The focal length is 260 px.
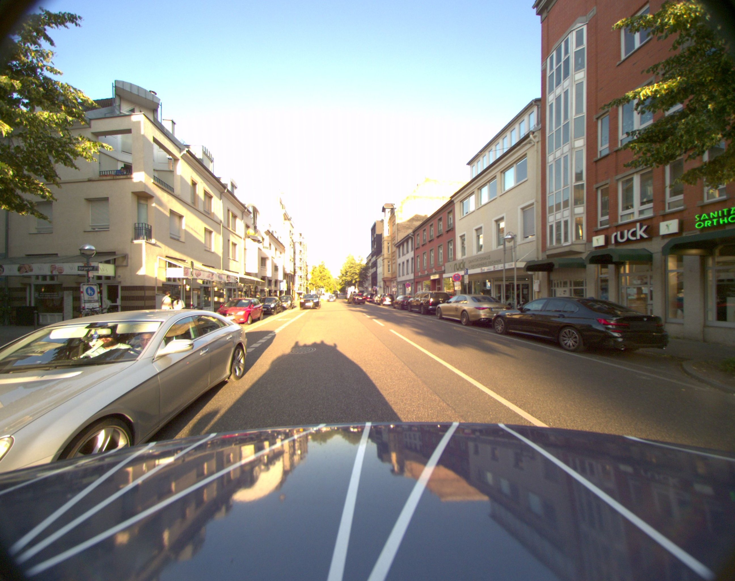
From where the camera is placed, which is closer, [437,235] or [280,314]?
[280,314]

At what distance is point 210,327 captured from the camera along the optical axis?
4.25 meters

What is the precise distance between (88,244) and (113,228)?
1.63 m

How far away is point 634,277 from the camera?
9.26m

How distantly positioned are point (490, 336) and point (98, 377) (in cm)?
1030

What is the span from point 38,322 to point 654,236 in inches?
1082

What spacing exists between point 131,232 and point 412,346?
14794 mm

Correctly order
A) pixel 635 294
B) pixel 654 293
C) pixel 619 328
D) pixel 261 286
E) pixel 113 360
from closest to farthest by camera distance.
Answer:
1. pixel 113 360
2. pixel 619 328
3. pixel 654 293
4. pixel 635 294
5. pixel 261 286

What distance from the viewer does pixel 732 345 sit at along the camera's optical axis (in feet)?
22.8

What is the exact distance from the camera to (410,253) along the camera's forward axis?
3642 cm

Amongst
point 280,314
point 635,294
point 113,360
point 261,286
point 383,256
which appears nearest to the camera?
point 113,360

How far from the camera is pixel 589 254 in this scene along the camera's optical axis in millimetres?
10746

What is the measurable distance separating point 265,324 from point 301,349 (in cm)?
825

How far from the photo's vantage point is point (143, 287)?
41.7 ft

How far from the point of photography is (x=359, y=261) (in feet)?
190

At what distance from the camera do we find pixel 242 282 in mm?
22613

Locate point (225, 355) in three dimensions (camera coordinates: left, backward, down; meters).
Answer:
(2.37, -4.25, 1.03)

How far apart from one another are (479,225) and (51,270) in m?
24.1

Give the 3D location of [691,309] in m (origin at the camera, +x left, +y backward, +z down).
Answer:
(-9.58, -7.66, 0.49)

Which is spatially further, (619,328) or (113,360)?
(619,328)

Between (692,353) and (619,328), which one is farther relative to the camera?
(692,353)

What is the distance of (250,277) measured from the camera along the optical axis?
2818cm

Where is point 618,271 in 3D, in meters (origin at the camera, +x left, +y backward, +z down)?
(-9.41, -9.75, -0.85)
